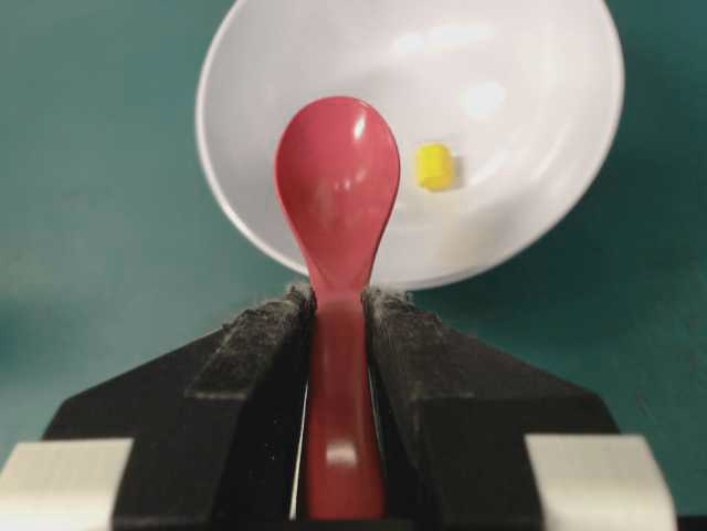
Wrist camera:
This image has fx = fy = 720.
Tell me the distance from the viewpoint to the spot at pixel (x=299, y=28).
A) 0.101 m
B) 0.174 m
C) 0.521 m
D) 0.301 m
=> D) 0.301 m
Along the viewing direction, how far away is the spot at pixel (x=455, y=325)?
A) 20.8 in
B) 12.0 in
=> B) 12.0 in
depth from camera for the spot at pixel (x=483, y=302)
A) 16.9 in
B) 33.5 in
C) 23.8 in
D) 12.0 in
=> D) 12.0 in
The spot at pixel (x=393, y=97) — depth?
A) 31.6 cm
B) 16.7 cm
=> A) 31.6 cm
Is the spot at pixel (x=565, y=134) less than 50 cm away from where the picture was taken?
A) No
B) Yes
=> B) Yes
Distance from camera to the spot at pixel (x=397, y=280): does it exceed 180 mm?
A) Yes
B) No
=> A) Yes
